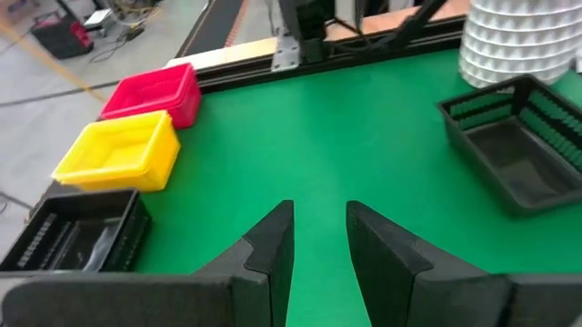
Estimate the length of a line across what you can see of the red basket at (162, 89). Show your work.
Real size ~ 15.6 cm
Opposite edges: (117, 87), (200, 98)
Apparent size = sqrt((200 - 117)**2 + (98 - 87)**2) = 84 px
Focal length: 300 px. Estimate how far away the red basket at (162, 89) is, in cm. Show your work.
Depth = focal length * real size / apparent size = 300 * 15.6 / 84 = 55.7 cm
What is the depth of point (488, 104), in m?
0.36
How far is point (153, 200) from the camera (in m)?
0.44
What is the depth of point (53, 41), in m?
3.41
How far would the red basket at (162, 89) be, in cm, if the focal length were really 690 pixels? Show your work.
Depth = focal length * real size / apparent size = 690 * 15.6 / 84 = 128.1 cm
